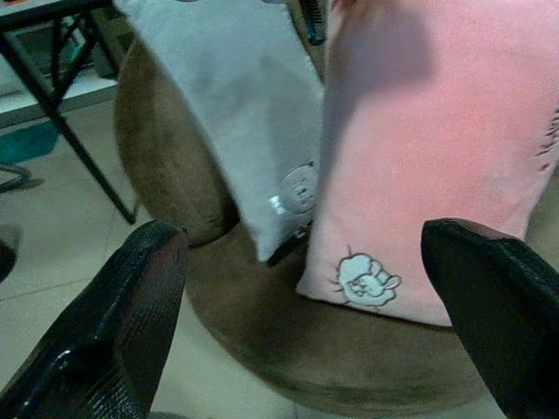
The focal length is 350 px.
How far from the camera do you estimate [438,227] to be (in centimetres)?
9.9

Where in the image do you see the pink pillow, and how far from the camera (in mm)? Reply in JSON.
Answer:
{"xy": [436, 166], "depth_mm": 311}

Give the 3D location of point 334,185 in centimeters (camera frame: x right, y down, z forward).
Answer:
(5.5, -2.3, 36.3)

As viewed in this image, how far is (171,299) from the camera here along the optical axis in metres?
0.09

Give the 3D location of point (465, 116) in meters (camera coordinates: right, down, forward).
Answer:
(0.153, -0.075, 0.289)

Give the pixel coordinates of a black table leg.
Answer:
[69,131]

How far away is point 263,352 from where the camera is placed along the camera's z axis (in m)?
0.48

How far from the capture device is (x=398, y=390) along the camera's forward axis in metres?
0.45

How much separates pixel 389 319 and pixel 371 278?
0.331ft

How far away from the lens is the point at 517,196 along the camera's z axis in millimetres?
314

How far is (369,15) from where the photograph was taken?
0.929 ft

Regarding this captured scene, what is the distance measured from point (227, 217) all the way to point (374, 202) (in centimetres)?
29.8

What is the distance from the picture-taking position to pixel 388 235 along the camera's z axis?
357mm

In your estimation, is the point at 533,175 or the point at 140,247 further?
the point at 533,175

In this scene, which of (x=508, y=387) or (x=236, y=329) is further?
(x=236, y=329)

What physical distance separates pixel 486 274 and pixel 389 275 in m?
0.32

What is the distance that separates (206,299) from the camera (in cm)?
53.2

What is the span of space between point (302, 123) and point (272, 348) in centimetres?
32.2

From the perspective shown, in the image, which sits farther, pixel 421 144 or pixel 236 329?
pixel 236 329
